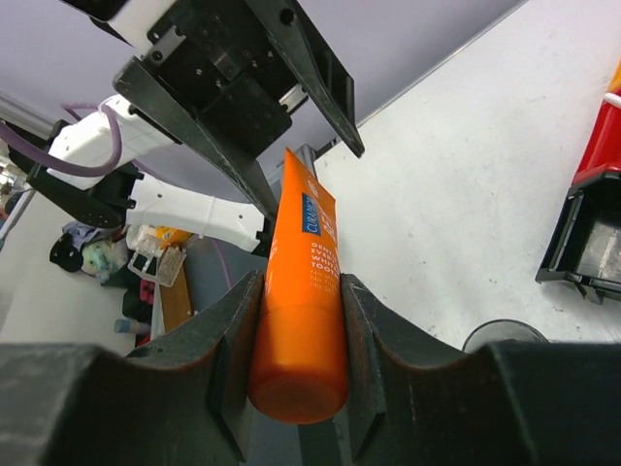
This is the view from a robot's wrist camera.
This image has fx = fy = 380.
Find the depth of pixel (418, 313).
54.0 cm
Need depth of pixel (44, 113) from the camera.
73.3 cm
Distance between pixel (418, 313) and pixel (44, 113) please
77.7 cm
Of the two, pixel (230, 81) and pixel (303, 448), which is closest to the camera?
pixel (230, 81)
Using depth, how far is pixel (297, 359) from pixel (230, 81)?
19.0 cm
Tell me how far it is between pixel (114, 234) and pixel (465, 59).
248.7 cm
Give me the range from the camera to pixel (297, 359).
9.9 cm
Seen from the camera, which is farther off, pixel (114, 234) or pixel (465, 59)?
pixel (114, 234)
